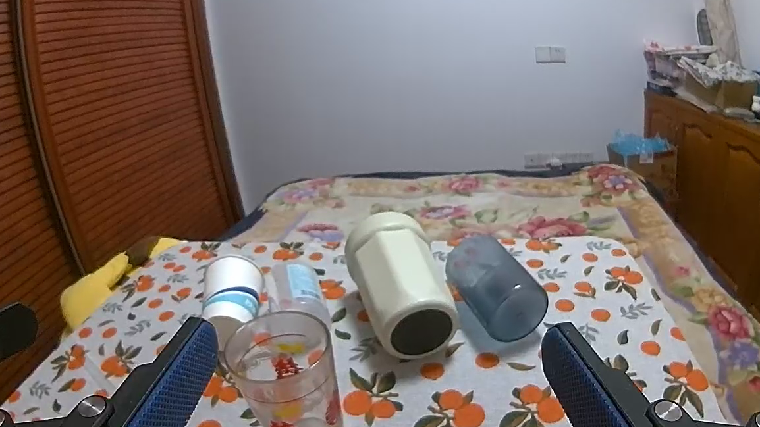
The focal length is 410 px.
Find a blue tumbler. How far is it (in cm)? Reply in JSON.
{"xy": [506, 298], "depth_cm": 32.4}
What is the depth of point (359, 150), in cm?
238.7
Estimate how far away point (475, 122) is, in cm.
221.6
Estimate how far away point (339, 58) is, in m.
2.193
